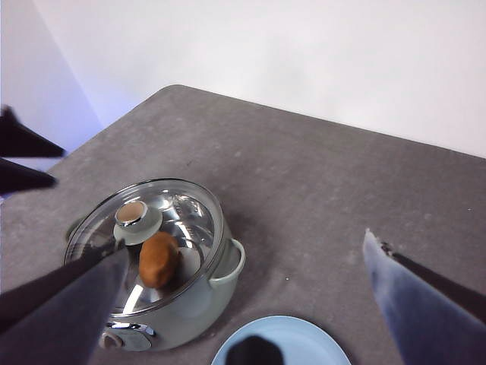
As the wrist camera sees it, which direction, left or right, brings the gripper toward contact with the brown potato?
Left
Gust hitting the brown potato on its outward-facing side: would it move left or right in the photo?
Right
